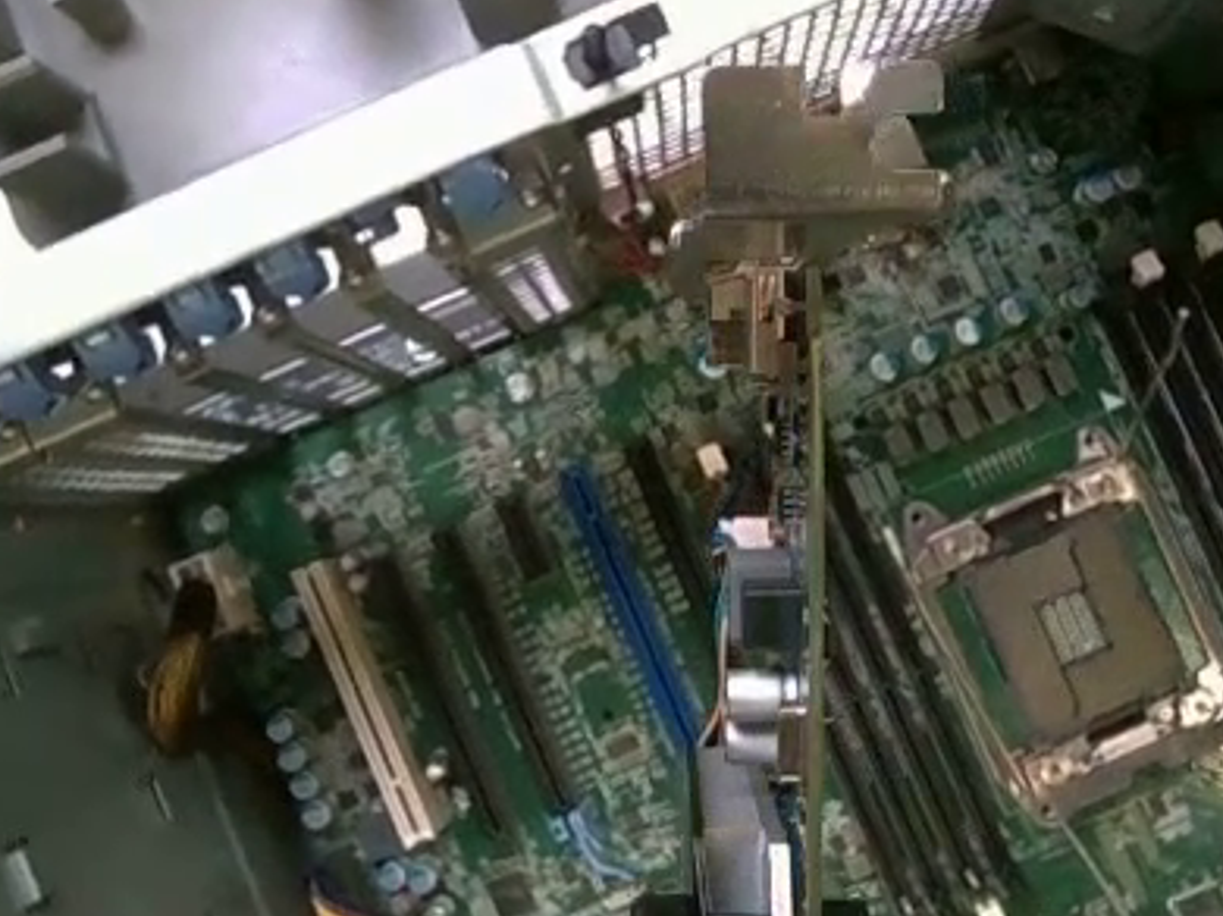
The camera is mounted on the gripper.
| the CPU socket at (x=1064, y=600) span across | 7.6 cm |
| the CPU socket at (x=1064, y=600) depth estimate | 36.0 cm |
